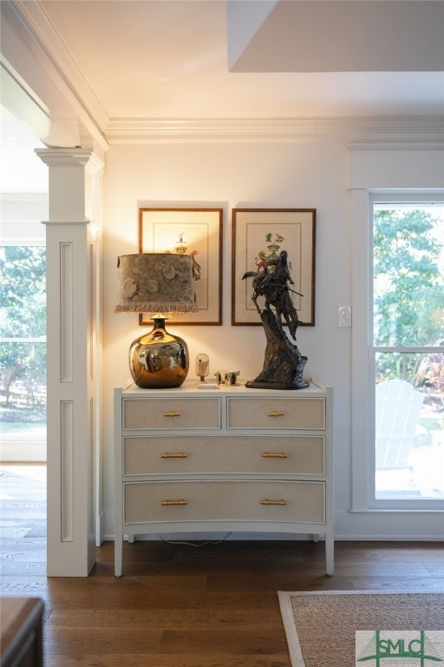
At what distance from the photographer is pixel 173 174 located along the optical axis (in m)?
3.29

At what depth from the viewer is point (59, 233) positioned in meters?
2.85

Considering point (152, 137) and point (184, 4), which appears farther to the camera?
point (152, 137)

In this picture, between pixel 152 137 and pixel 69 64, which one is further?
pixel 152 137

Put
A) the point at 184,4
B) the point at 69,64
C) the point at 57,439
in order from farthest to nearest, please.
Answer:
1. the point at 57,439
2. the point at 69,64
3. the point at 184,4

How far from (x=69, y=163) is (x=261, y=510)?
194 cm

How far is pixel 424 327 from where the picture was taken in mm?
3381

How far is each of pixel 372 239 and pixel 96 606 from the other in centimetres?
242

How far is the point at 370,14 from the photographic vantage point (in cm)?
202

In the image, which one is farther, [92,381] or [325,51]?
[92,381]

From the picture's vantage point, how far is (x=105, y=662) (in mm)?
2135

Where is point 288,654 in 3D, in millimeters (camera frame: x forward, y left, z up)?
(2166, -251, -1214)

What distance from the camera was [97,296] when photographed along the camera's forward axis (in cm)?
316

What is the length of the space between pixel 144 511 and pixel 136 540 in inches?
22.7

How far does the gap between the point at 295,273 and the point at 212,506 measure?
4.46 ft

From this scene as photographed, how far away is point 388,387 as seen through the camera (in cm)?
338

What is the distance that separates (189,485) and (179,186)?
5.45 feet

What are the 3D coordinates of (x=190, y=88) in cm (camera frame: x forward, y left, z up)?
(280, 15, 120)

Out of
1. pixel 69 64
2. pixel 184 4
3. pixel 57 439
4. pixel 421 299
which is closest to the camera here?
pixel 184 4

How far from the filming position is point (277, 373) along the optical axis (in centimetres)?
293

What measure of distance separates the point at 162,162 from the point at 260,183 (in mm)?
576

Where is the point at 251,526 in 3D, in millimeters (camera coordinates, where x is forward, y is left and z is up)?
(2793, -146, -942)

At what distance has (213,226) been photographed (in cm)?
328
